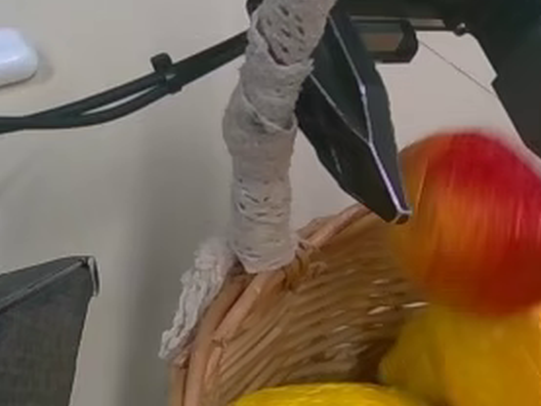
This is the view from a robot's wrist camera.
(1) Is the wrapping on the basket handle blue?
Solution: No, it's whitish.
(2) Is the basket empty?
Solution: No, it has yellow items inside.
(3) Give me the range from the camera to the red-tipped mango at (504, 231). A rough figure will do. Reply in plain English.
Solution: Estimated at 20 centimeters.
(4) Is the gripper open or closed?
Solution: The gripper is open, with its fingers spread apart.
